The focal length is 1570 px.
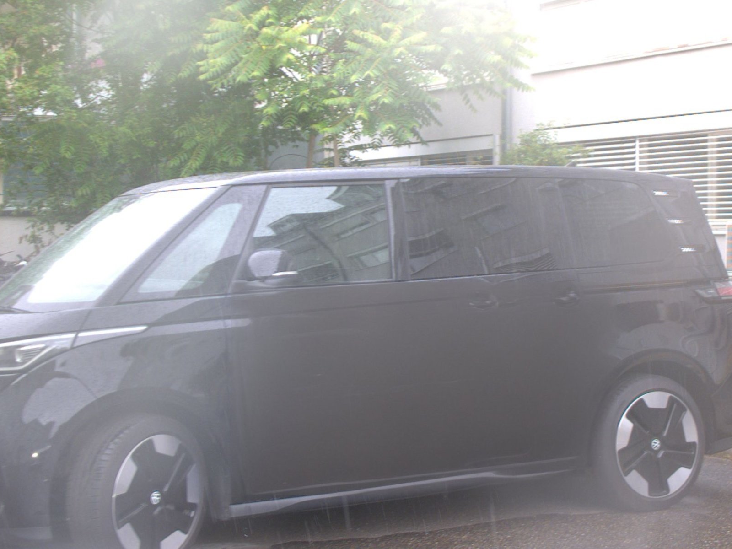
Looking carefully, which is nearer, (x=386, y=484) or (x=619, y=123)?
(x=386, y=484)

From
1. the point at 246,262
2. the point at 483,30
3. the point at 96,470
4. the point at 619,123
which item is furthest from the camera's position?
the point at 619,123

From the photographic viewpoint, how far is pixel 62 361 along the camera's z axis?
22.7ft

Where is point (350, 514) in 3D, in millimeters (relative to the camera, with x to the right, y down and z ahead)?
(-76, 1143, 7499)

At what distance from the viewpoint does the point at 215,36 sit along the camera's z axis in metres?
19.2

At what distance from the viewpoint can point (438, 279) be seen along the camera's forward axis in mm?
7802

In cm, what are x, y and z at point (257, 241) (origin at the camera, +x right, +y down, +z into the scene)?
(-51, -15, 741)

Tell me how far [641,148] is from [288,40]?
16.8 feet

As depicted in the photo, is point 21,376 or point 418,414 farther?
point 418,414

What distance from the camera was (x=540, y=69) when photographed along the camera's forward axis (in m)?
21.6

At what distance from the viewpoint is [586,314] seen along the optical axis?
8.24 metres

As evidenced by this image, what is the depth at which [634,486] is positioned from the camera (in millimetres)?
8330

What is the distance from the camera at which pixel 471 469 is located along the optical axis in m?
7.66

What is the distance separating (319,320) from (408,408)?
1.97ft

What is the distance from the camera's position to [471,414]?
7.85 meters

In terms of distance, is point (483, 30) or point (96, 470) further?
point (483, 30)

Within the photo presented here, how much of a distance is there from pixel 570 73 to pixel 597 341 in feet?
42.9

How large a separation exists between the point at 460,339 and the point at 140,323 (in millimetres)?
1673

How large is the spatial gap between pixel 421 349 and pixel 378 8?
1127cm

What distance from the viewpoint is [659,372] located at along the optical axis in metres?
8.82

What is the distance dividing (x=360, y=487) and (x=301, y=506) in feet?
0.99

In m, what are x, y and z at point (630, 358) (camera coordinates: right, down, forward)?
(1.40, 0.44, 8.36)

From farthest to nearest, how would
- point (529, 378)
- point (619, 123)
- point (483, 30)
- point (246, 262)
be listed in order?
point (619, 123) → point (483, 30) → point (529, 378) → point (246, 262)
